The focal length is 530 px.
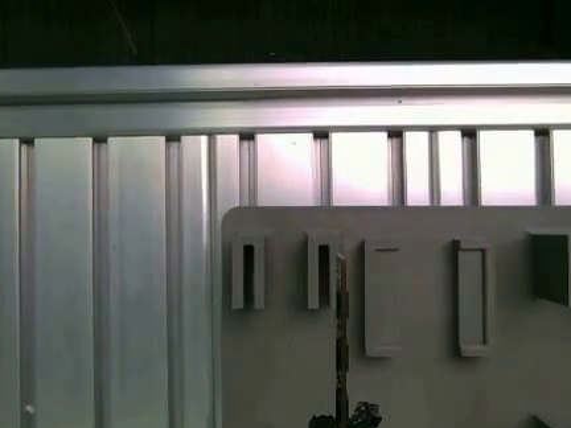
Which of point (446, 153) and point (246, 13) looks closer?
point (446, 153)

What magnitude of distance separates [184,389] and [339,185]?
0.134 metres

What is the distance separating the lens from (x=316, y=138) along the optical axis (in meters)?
0.281

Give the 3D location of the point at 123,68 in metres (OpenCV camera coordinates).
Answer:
(-0.086, -0.078, 0.282)

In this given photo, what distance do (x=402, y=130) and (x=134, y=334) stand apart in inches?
7.03

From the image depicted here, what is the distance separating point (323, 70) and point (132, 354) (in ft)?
0.593

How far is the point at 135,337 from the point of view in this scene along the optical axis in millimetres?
278

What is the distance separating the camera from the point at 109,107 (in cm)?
28.3

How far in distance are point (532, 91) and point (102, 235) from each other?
24.2 centimetres

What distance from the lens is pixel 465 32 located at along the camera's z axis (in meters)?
1.052

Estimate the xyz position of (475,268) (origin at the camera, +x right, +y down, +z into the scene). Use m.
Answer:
(0.095, 0.027, 0.259)

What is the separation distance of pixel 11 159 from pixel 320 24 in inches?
34.69

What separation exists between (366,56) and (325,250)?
879mm

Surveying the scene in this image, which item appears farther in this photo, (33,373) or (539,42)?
(539,42)

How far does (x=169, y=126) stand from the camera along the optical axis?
0.922ft

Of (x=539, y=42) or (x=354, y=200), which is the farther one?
(x=539, y=42)

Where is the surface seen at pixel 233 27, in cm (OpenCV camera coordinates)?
(-10.5, -37.9, 106.5)

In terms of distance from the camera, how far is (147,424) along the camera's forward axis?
0.909 ft

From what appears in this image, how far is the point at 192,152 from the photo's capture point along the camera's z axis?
28.1cm

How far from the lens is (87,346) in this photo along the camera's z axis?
27.9 centimetres

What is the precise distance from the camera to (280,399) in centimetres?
26.9
